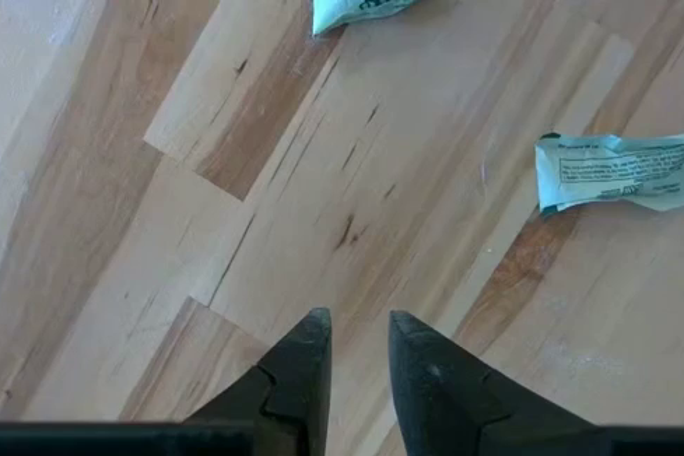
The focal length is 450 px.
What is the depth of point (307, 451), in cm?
7.1
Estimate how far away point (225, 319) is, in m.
0.166
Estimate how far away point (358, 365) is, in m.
0.164
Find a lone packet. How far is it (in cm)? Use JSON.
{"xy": [635, 169], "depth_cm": 14.3}
